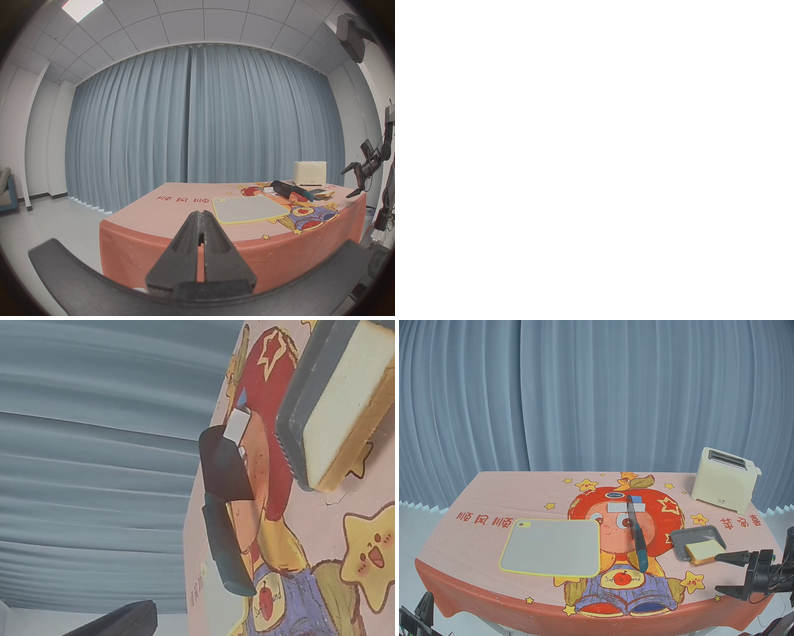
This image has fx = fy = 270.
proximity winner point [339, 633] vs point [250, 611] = Point [339, 633]
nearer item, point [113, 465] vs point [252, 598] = Point [252, 598]
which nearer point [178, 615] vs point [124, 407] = Point [124, 407]
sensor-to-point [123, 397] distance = 45.1 inches
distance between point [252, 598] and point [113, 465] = 48.1 inches
